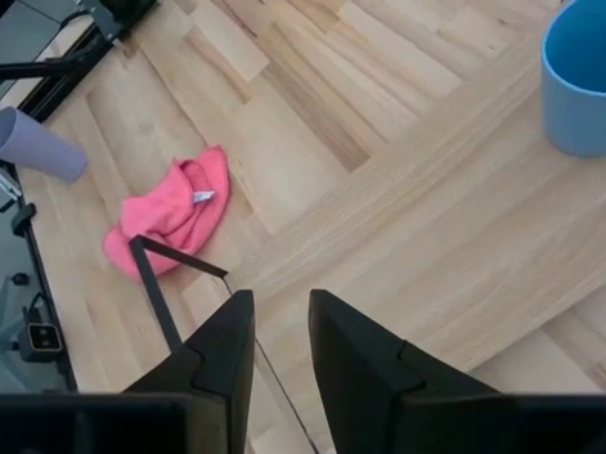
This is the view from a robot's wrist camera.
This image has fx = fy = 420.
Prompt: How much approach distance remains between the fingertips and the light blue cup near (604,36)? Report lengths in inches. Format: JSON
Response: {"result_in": 8.1}

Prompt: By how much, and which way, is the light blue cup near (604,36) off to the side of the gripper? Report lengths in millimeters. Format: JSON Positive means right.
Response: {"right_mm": 223}

